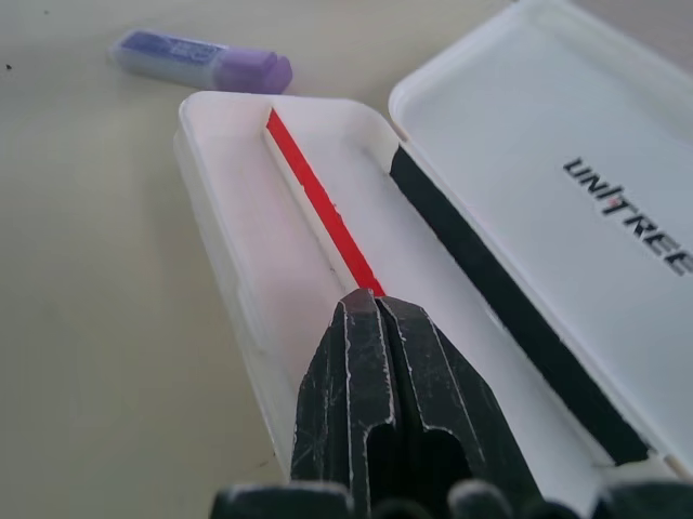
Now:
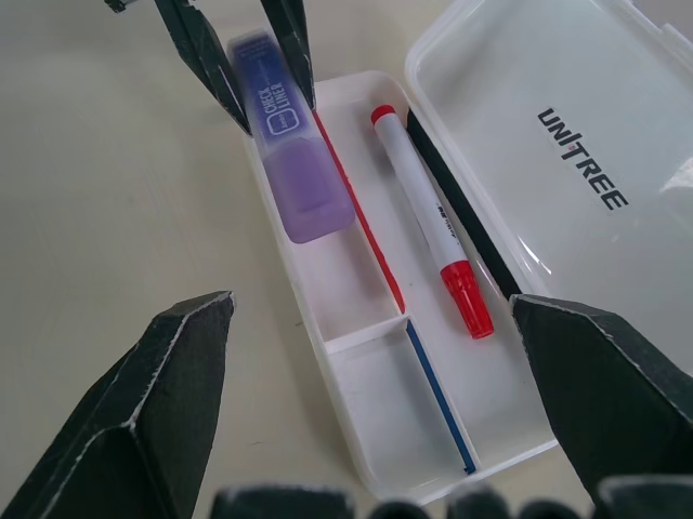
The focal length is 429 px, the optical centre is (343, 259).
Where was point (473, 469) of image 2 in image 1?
out of view
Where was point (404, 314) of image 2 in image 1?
hidden
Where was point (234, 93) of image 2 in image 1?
moved
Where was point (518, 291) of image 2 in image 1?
[589, 384]
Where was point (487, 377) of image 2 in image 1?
out of view
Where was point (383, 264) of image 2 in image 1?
hidden
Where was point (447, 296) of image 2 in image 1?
hidden
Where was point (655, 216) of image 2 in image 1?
out of view
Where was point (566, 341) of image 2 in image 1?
on the gripper
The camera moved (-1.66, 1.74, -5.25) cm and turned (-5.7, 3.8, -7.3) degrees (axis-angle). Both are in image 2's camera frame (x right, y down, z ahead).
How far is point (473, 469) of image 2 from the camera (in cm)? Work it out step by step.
Same point in image 1: out of view, so can't triangulate
Depth by eye ~ 15.2 cm
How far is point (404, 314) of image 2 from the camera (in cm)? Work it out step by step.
Same point in image 1: hidden, so can't triangulate
Depth by eye ~ 17.4 cm
